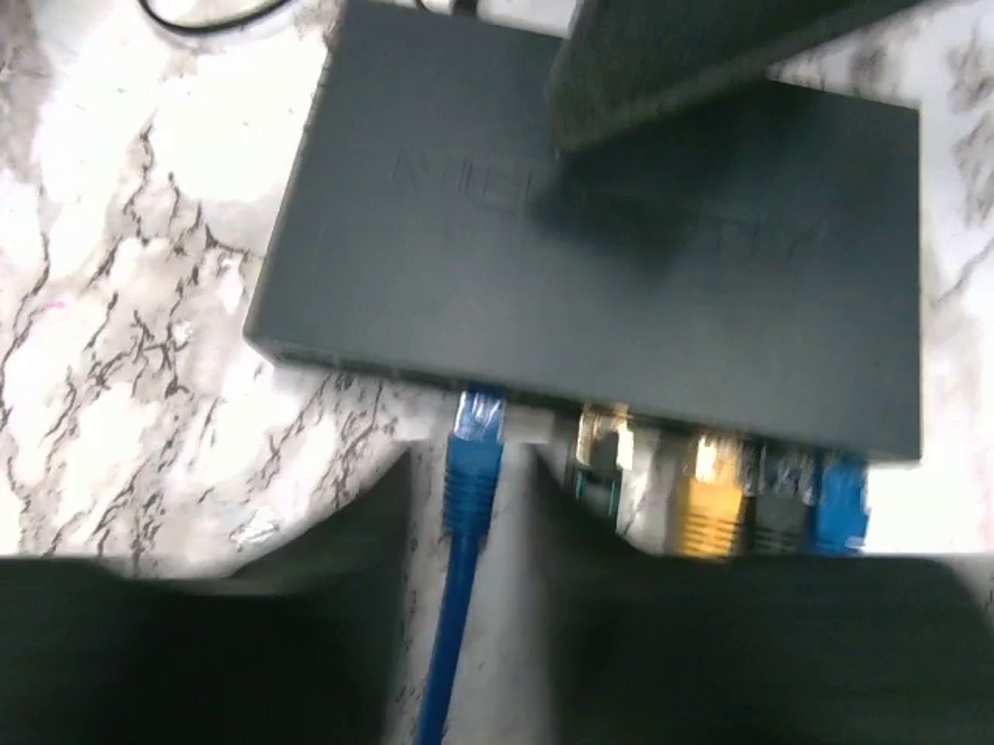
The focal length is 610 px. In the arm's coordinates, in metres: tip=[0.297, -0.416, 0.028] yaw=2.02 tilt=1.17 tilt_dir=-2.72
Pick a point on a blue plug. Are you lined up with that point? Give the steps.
Blue plug: at (477, 427)
Going straight down, the gripper lands at: (474, 457)
Offset right in the picture: about -0.001 m
Offset up in the picture: about 0.006 m
Picture right, in the arm's axes = (cos(yaw), sin(yaw)) = (cos(2.02), sin(2.02)) = (-0.434, 0.901)
Picture up, in the arm's axes = (-sin(yaw), cos(yaw)) = (-0.901, -0.434)
Move = offset right * picture right + offset up * picture up = -0.001 * (-0.434, 0.901) + 0.006 * (-0.901, -0.434) = (-0.005, -0.004) m
Goal = tip + move = (0.297, -0.416) + (-0.005, -0.004) = (0.292, -0.420) m
Distance to move = sqrt((-0.005)^2 + (-0.004)^2) = 0.006 m
Lined up (within 0.02 m)? 0.006 < 0.02, so yes
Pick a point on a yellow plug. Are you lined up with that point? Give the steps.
Yellow plug: at (715, 520)
Going straight down, the gripper lands at: (474, 457)
Offset right in the picture: about 0.054 m
Offset up in the picture: about -0.016 m
Picture right, in the arm's axes = (cos(yaw), sin(yaw)) = (cos(2.02), sin(2.02)) = (-0.434, 0.901)
Picture up, in the arm's axes = (-sin(yaw), cos(yaw)) = (-0.901, -0.434)
Move = offset right * picture right + offset up * picture up = 0.054 * (-0.434, 0.901) + (-0.016) * (-0.901, -0.434) = (-0.009, 0.056) m
Goal = tip + move = (0.297, -0.416) + (-0.009, 0.056) = (0.288, -0.360) m
Distance to move = sqrt((-0.009)^2 + 0.056^2) = 0.057 m
Lined up (within 0.02 m)? 0.057 >= 0.02, so no
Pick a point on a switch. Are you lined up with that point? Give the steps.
Switch: at (466, 233)
Going straight down, the gripper lands at: (474, 457)
Offset right in the picture: about -0.004 m
Offset up in the picture: about 0.050 m
Picture right, in the arm's axes = (cos(yaw), sin(yaw)) = (cos(2.02), sin(2.02)) = (-0.434, 0.901)
Picture up, in the arm's axes = (-sin(yaw), cos(yaw)) = (-0.901, -0.434)
Move = offset right * picture right + offset up * picture up = -0.004 * (-0.434, 0.901) + 0.050 * (-0.901, -0.434) = (-0.043, -0.025) m
Goal = tip + move = (0.297, -0.416) + (-0.043, -0.025) = (0.254, -0.441) m
Distance to move = sqrt((-0.043)^2 + (-0.025)^2) = 0.050 m
Lined up (within 0.02 m)? 0.050 >= 0.02, so no
